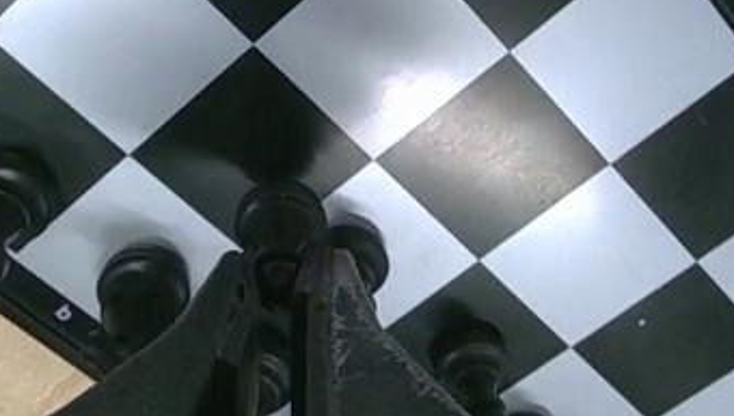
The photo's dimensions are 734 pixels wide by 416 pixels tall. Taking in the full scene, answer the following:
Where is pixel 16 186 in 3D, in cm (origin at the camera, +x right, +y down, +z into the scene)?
(-6.2, -0.4, 16.3)

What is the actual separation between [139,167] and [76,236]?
0.065 feet

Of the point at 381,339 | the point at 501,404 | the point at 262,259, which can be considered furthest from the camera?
the point at 501,404

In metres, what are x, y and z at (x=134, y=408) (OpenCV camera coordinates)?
(-0.021, 0.018, 0.084)

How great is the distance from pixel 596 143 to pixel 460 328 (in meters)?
0.049

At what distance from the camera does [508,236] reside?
18.3 centimetres

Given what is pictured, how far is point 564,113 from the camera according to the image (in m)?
0.169

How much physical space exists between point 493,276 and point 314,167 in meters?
0.044

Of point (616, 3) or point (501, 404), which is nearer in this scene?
point (616, 3)

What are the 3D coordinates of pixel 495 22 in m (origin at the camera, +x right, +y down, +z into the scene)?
(0.022, -0.032, 0.159)

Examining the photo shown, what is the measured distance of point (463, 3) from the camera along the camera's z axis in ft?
0.512

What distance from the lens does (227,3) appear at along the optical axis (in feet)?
0.501

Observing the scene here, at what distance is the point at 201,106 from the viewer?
16.3 cm

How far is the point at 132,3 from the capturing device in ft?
0.497

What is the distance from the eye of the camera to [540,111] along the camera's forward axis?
16.9cm

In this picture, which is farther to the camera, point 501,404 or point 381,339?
point 501,404

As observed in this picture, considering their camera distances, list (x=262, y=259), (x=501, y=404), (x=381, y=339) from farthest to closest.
(x=501, y=404) → (x=262, y=259) → (x=381, y=339)

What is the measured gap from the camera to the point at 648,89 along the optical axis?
16.8 cm

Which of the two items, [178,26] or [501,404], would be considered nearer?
[178,26]

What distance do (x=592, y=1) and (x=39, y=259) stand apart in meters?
0.113

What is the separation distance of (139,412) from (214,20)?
0.284 feet

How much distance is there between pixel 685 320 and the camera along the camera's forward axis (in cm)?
19.9

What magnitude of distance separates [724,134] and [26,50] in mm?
127
